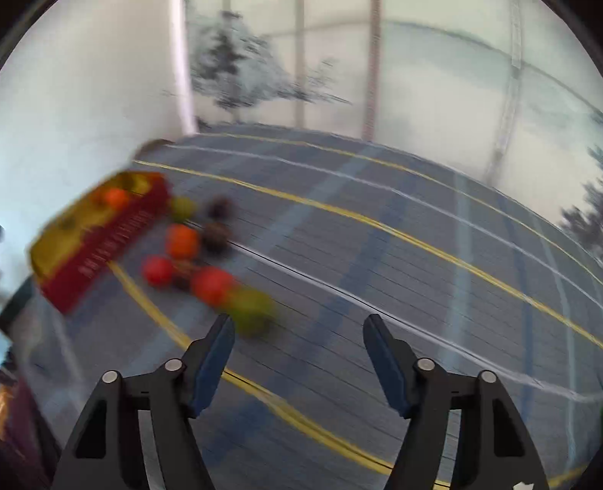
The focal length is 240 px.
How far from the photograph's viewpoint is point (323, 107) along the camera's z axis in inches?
37.69

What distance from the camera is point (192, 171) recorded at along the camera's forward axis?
0.40 m

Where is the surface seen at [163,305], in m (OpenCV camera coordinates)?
(-0.125, 0.054, 0.183)

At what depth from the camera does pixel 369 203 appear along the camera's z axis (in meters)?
0.31

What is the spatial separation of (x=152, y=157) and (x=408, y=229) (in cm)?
61.7

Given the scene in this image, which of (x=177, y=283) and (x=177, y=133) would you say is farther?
(x=177, y=133)

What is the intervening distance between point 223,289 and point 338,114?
3.188 ft

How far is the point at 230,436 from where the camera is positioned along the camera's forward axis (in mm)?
106

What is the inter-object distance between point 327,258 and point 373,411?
0.475 feet

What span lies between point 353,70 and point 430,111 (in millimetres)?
340

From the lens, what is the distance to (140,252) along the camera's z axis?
9.21 inches

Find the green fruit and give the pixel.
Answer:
(250, 309)

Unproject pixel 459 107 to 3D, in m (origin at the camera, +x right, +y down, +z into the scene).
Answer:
(0.524, -0.463, 0.549)

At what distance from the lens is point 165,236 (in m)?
0.26

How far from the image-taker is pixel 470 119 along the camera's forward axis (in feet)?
1.80

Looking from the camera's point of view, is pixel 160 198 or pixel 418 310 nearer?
pixel 418 310

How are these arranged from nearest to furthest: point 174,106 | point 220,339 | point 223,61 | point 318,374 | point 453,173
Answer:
1. point 220,339
2. point 318,374
3. point 453,173
4. point 223,61
5. point 174,106

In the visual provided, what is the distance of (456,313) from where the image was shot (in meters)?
0.18
